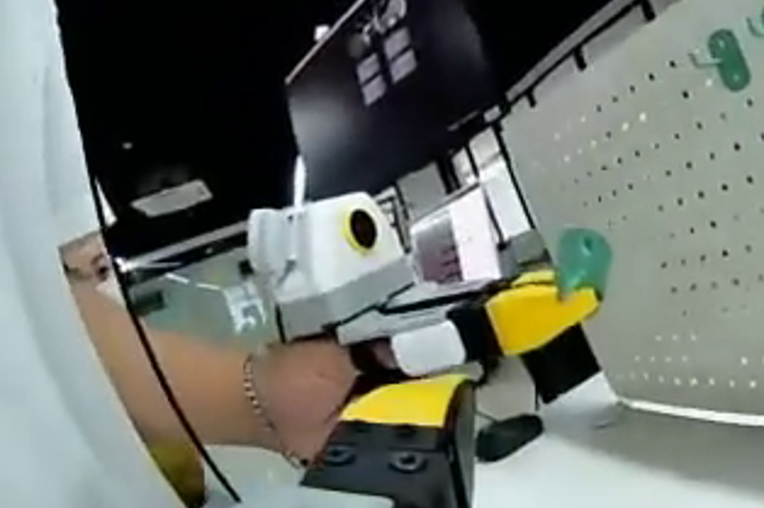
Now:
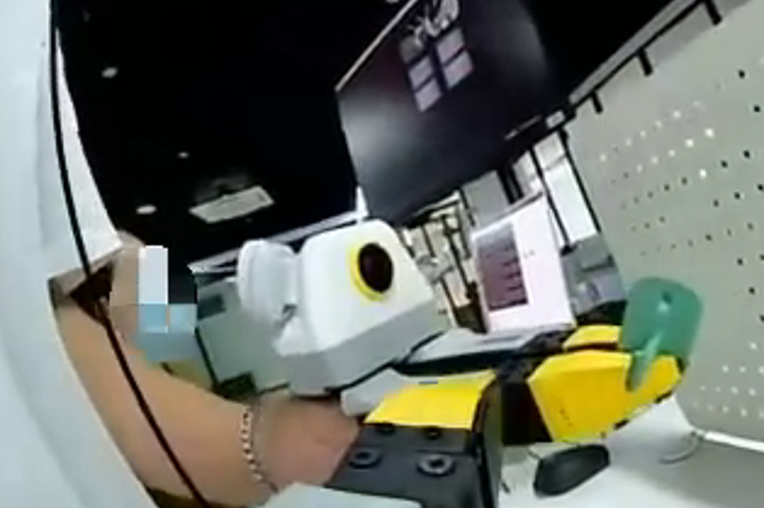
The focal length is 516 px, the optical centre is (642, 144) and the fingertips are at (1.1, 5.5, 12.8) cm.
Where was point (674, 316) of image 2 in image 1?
[593, 259]
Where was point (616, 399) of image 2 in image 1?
[551, 314]
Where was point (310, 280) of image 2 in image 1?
[312, 238]
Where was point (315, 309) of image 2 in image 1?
[316, 261]
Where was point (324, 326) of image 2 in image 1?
[323, 275]
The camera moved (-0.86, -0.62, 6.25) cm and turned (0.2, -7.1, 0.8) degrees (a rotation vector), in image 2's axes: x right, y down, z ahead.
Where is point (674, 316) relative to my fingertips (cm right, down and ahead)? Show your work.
Same point in image 1: (593, 259)
Lens distortion: too large to triangulate
Depth ~ 16.8 cm
Right of the camera ~ 1.1 cm
Down from the camera ~ 5.9 cm
Offset = (right, down, depth) - fingertips = (1.1, 5.9, 16.8) - (1.1, 5.5, 12.8) = (0.0, 0.4, 4.0) cm
Between the fingers? no
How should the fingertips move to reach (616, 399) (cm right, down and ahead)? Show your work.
Same point in image 1: (551, 314)
Lens distortion: too large to triangulate
Depth ~ 15.5 cm
Right of the camera ~ -0.9 cm
Down from the camera ~ 8.4 cm
Offset = (right, down, depth) - fingertips = (-0.9, 8.4, 15.5) - (1.1, 5.5, 12.8) = (-2.0, 2.9, 2.7) cm
Between the fingers? no
